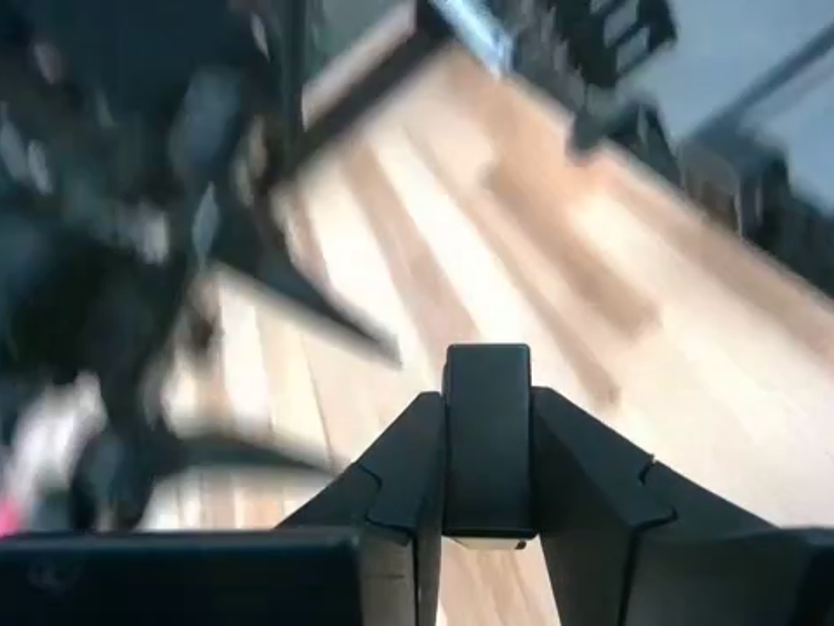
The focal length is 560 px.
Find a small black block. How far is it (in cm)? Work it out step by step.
Location: (485, 392)
Endpoints: (489, 345), (489, 546)
Size in the image = 546 - 345 = 201 px
True size ≈ 3.4 cm
Depth = focal length * true size / size in the image = 560 * 3.4 / 201 = 9.5 cm
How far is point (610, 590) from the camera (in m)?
0.062
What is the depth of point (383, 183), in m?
0.580
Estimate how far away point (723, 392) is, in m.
0.271
